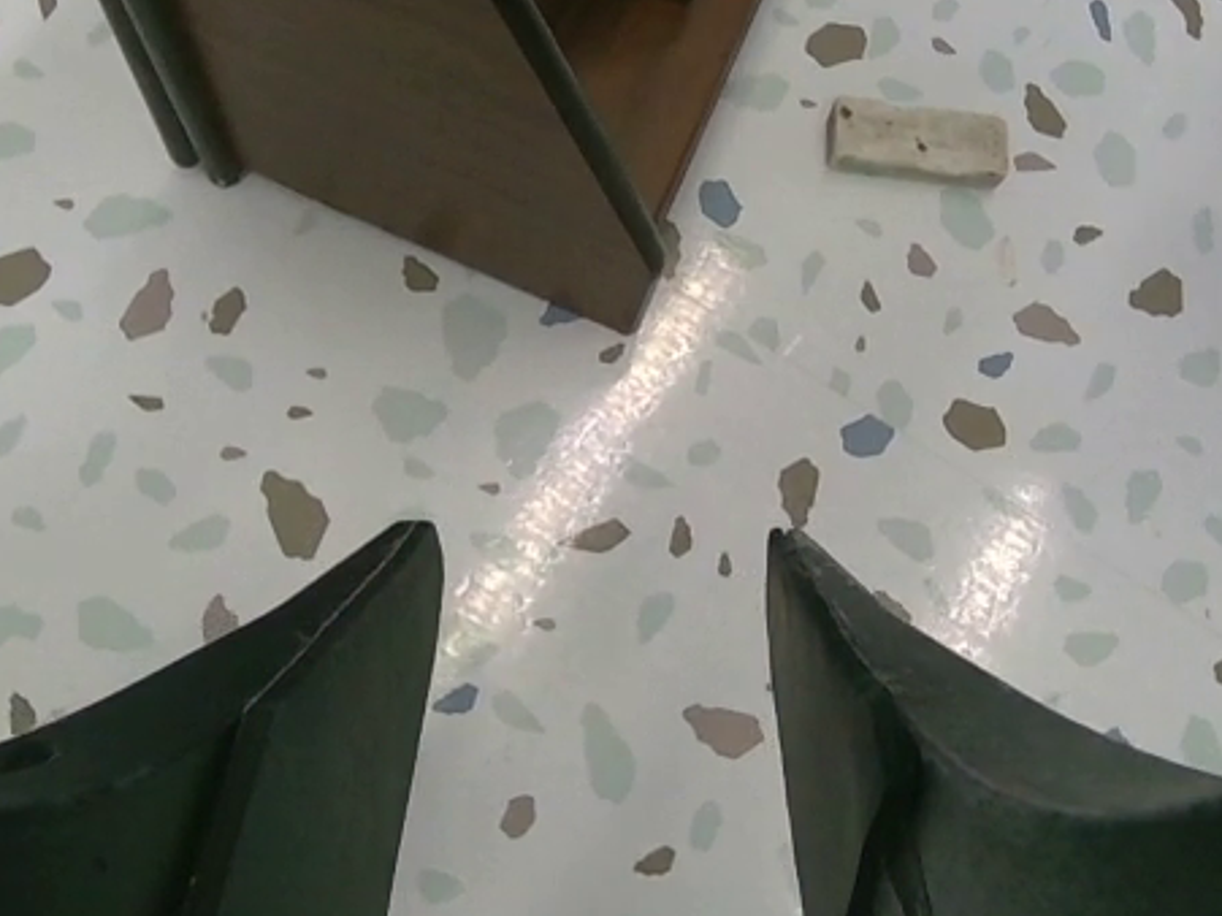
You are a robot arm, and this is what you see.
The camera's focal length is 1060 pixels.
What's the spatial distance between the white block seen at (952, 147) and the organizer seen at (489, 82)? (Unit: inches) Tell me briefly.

Straight-line distance, the white block seen at (952, 147) to the organizer seen at (489, 82): 6.6 in.

